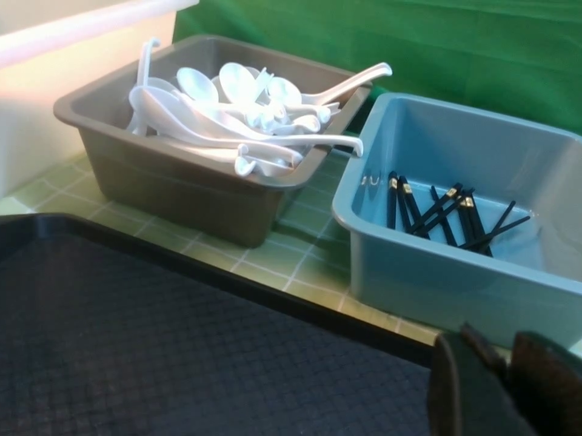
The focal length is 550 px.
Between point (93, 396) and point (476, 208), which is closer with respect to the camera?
point (93, 396)

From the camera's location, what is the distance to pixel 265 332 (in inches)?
15.65

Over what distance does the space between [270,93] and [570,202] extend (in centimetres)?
30.9

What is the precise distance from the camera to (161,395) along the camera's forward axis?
0.340 meters

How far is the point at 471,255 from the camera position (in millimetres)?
365

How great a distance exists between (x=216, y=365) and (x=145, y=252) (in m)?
0.127

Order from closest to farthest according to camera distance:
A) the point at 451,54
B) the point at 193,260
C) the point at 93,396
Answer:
1. the point at 93,396
2. the point at 193,260
3. the point at 451,54

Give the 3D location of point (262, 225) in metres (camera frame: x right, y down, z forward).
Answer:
(-0.024, 0.006, 0.464)

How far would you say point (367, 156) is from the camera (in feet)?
1.506

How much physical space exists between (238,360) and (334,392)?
0.224ft

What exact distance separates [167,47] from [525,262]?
0.414 m

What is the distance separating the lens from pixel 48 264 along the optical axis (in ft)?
1.401

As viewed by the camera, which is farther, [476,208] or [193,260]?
[476,208]

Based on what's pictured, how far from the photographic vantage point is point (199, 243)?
487 mm

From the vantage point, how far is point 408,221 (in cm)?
53.0

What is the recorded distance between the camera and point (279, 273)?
1.531 feet

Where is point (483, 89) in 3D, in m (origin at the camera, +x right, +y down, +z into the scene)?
(0.199, -0.133, 0.575)

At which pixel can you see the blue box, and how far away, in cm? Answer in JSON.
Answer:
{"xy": [466, 296], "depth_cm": 39.0}
